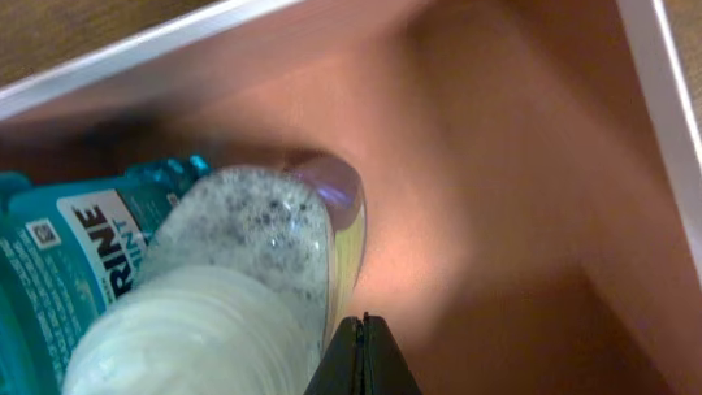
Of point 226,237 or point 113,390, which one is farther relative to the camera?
point 226,237

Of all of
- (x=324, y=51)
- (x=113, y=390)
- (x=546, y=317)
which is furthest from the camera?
(x=546, y=317)

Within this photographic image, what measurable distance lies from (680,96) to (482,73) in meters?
0.098

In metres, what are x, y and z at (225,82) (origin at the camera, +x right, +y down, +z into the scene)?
(-0.050, -0.046, 0.169)

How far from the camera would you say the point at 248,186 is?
98 mm

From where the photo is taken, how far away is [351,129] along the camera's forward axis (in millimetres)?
194

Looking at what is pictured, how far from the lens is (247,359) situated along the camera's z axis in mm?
78

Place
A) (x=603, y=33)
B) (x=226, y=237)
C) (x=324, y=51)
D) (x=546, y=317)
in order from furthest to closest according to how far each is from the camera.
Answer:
(x=546, y=317) > (x=324, y=51) > (x=603, y=33) > (x=226, y=237)

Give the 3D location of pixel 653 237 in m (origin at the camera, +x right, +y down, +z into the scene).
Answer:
(0.094, 0.012, 0.127)

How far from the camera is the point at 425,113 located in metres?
0.190

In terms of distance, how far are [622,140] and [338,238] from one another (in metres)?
0.093

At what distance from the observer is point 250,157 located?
0.649 ft

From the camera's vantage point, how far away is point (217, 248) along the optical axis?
9.4 cm

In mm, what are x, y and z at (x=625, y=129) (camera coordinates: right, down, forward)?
(82, -20, 122)

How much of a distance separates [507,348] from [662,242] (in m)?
0.100

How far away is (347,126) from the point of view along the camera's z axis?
7.63 inches

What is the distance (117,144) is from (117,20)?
2.26 inches

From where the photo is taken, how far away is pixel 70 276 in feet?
0.307

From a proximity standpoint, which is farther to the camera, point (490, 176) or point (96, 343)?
point (490, 176)

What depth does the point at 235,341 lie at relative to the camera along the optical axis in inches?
3.09

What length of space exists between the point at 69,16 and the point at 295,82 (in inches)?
4.33

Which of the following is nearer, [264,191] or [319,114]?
[264,191]

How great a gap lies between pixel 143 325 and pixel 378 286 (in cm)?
13.8
